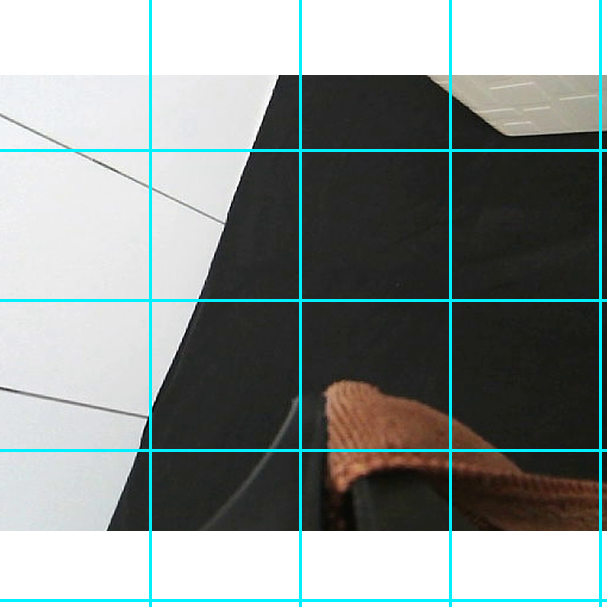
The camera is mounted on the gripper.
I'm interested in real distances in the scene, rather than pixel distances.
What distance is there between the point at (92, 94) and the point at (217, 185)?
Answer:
approx. 26.4cm
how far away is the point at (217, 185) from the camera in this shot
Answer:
approx. 111.3cm
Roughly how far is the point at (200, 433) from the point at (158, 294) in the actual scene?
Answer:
approx. 25.9cm
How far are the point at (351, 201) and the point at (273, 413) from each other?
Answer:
approx. 34.0cm
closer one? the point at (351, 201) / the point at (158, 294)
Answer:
the point at (351, 201)
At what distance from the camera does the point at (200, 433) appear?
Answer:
approx. 100.6cm
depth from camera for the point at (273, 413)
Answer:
approx. 88.3cm
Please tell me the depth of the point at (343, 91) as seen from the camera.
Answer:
approx. 98.9cm
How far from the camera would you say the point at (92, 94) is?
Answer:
approx. 94.4cm
